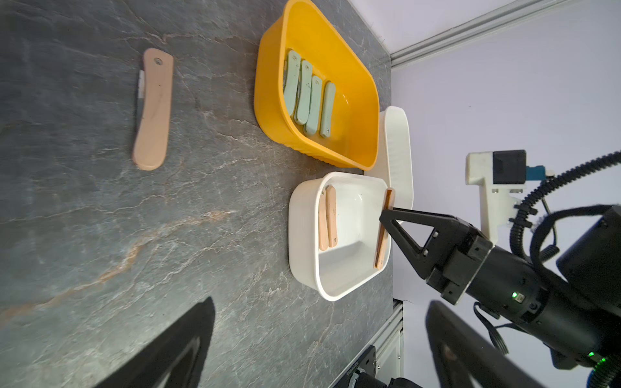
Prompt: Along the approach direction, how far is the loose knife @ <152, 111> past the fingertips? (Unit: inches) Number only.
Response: 5.3

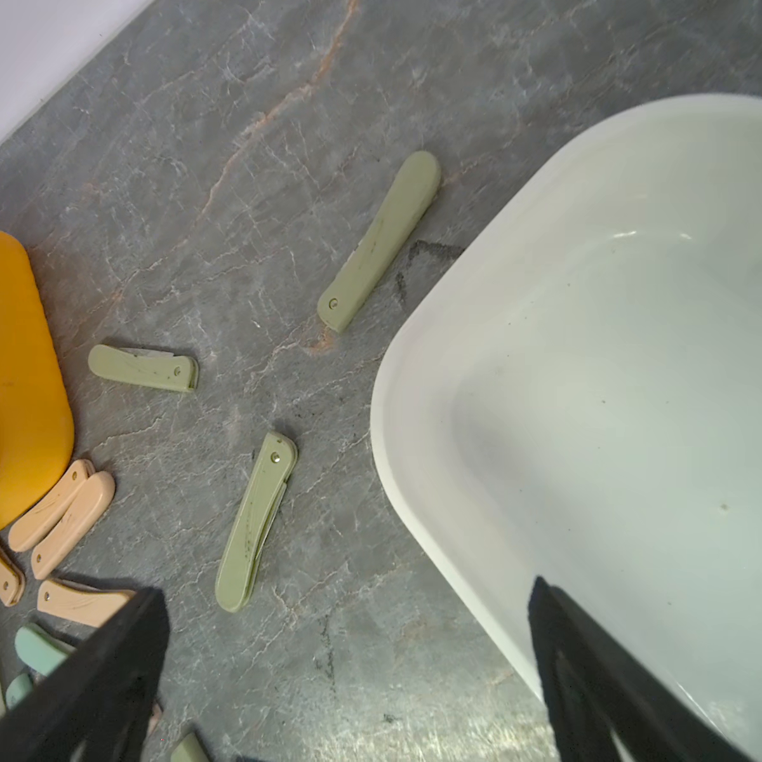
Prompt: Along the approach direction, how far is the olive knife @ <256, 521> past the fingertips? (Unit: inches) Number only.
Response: 4.6

